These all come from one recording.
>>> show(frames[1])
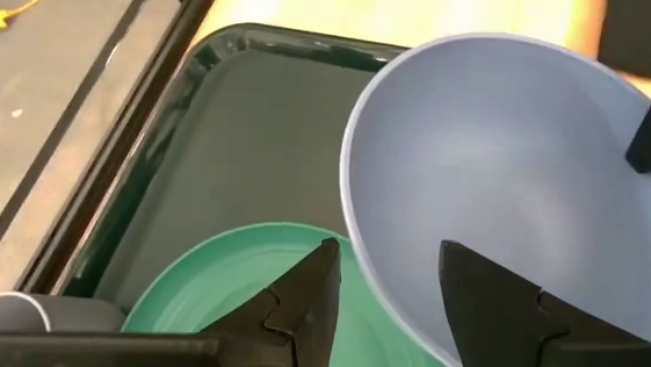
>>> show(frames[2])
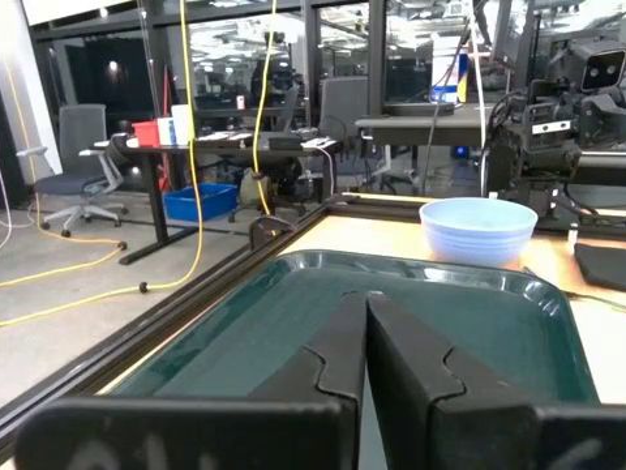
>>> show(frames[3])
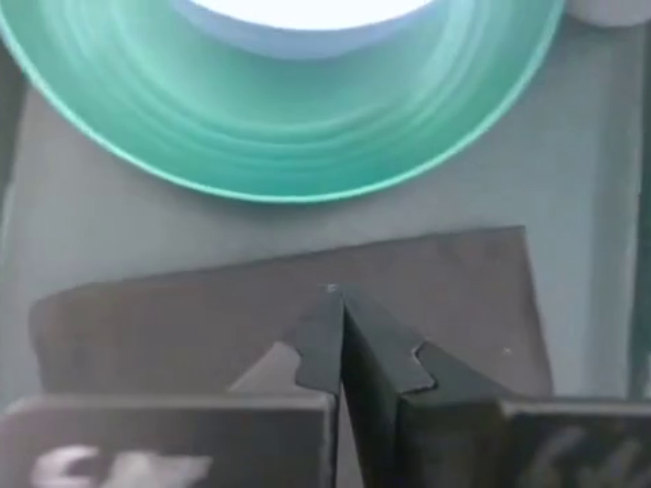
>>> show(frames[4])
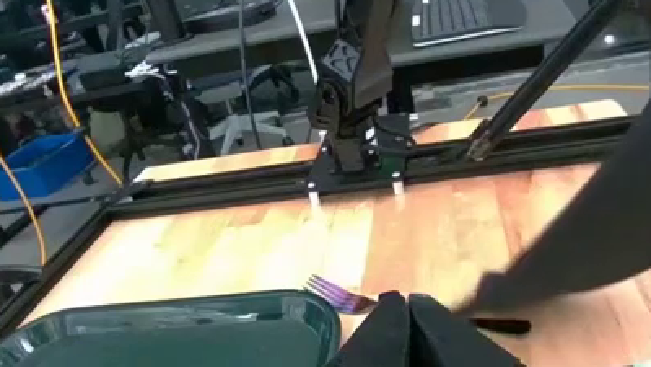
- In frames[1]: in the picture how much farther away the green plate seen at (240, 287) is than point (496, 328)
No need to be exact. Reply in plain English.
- I'd say 242 mm.
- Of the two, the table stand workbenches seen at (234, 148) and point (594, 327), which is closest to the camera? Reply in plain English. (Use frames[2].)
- It looks like point (594, 327) is nearer.
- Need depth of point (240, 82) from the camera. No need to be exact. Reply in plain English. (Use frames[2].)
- The depth is 4738 mm.
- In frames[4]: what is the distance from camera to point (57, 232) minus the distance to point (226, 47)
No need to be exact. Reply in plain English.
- Point (57, 232) sits 2235 mm further back.
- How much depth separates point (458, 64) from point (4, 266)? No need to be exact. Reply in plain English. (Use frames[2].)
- Depth difference is 2037 mm.
